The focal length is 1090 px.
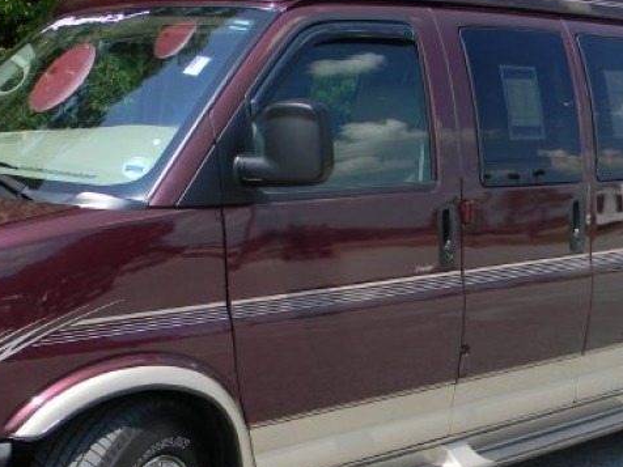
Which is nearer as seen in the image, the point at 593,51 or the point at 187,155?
the point at 187,155

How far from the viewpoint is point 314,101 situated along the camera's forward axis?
409cm

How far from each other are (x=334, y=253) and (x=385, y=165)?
0.45m

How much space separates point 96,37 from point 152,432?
1730 mm

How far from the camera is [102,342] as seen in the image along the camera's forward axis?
3386 mm

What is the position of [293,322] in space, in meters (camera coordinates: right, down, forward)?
(-0.06, 0.32, 3.94)

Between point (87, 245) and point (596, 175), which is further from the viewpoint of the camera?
point (596, 175)

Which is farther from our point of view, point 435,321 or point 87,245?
point 435,321

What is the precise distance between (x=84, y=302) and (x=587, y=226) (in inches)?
106

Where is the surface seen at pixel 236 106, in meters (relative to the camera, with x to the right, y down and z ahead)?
(-0.26, -0.43, 3.81)

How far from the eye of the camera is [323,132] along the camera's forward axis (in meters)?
3.71

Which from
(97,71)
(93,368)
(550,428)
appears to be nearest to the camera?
(93,368)

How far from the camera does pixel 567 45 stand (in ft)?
17.0

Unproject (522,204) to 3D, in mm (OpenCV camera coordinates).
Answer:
(906, -119, 4791)

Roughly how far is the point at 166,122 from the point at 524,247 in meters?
1.79

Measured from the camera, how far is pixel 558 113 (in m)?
5.05

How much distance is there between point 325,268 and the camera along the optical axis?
4017mm

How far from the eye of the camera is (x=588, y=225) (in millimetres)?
5163

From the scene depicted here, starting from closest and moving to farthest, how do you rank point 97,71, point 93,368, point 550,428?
1. point 93,368
2. point 97,71
3. point 550,428

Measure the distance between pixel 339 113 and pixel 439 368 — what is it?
114 cm

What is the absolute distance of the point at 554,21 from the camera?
16.9ft

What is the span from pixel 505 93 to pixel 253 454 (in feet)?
6.43

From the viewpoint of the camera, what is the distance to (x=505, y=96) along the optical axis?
479 centimetres
